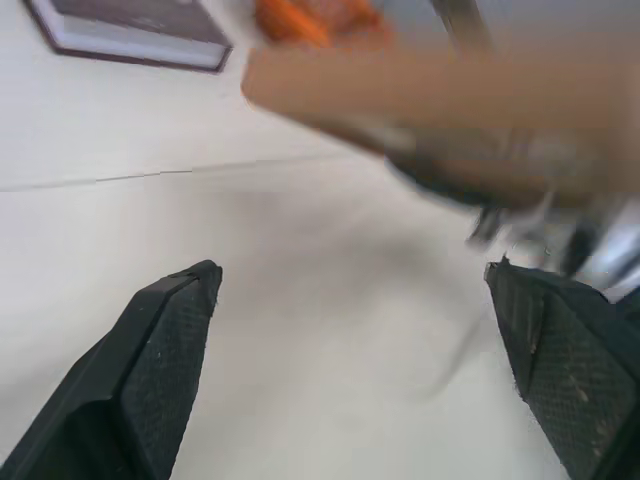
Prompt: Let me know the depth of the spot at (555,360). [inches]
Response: 3

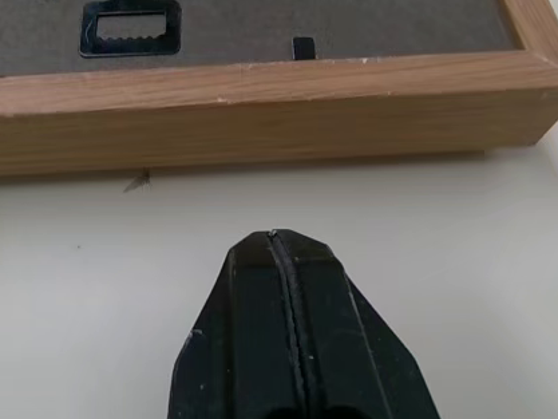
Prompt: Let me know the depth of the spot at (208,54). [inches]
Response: 5

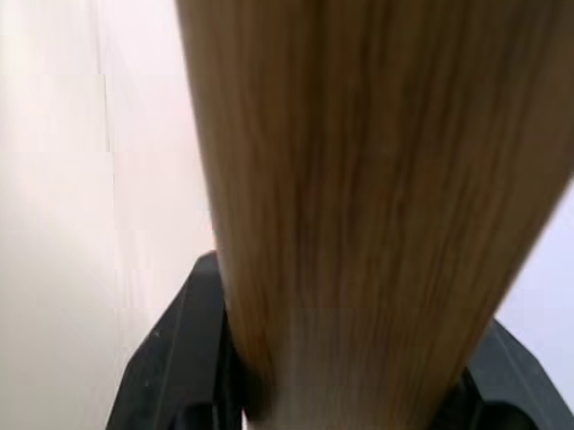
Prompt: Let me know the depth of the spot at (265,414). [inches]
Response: 3

